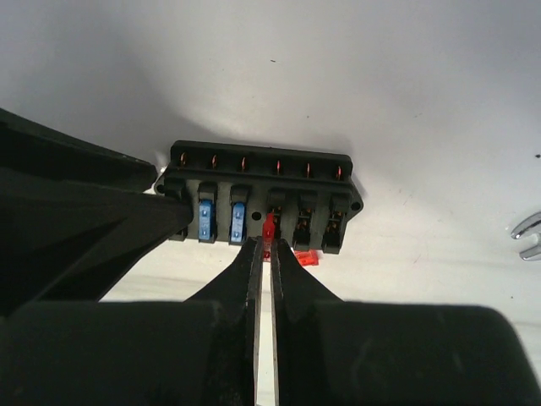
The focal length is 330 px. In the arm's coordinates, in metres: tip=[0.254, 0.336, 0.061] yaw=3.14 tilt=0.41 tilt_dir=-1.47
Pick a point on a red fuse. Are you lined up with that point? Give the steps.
Red fuse: pixel (269, 226)
Where the gripper would land: (263, 223)
Gap right in the picture ≈ 0.003 m
Gap up in the picture ≈ 0.001 m
Picture right, in the arm's axes = (cos(yaw), sin(yaw)) = (cos(3.14), sin(3.14)) = (-1.000, 0.002)
Picture up, in the arm's axes = (-sin(yaw), cos(yaw)) = (-0.002, -1.000)
Move = gap right * picture right + gap up * picture up = 0.003 * (-1.000, 0.002) + 0.001 * (-0.002, -1.000) = (-0.003, -0.001) m
Target = tip + move = (0.254, 0.336) + (-0.003, -0.001) = (0.251, 0.335) m
Distance to move = sqrt((-0.003)^2 + (-0.001)^2) = 0.003 m
Lined up (within 0.02 m)? 0.003 < 0.02, so yes
